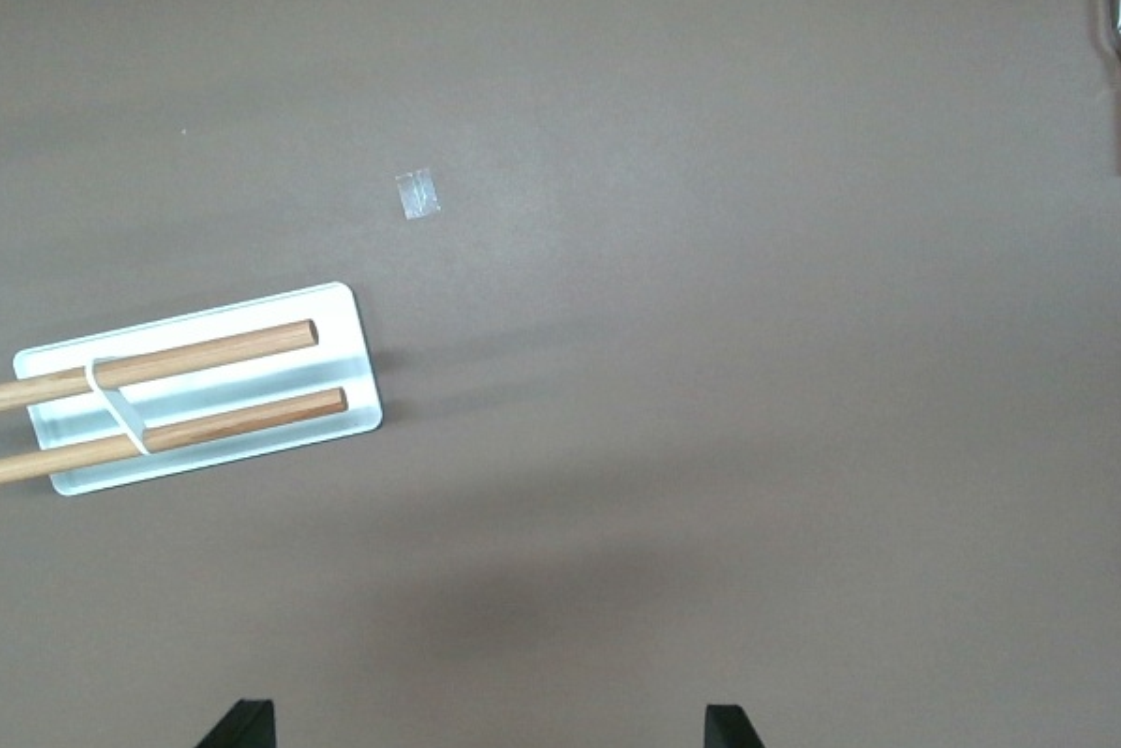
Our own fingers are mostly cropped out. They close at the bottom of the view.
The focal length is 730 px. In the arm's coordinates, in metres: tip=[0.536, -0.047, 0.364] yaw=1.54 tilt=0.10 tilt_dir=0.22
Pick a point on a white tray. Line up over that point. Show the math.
White tray: pixel (205, 387)
Going straight down, the gripper lands at: (511, 436)
Gap right in the image ≈ -0.214 m
Gap up in the image ≈ 0.041 m
Image right, in the arm's axes = (cos(yaw), sin(yaw)) = (cos(1.54), sin(1.54)) = (0.031, 1.000)
Image up, in the arm's axes = (-sin(yaw), cos(yaw)) = (-1.000, 0.031)
Move = gap right × image right + gap up × image up = -0.214 × (0.031, 1.000) + 0.041 × (-1.000, 0.031) = (-0.048, -0.213) m
Goal = tip + move = (0.536, -0.047) + (-0.048, -0.213) = (0.488, -0.260) m
Distance to move = √((-0.048)² + (-0.213)²) = 0.218 m
Already lined up (within 0.02 m)? 0.218 ≥ 0.02, so no
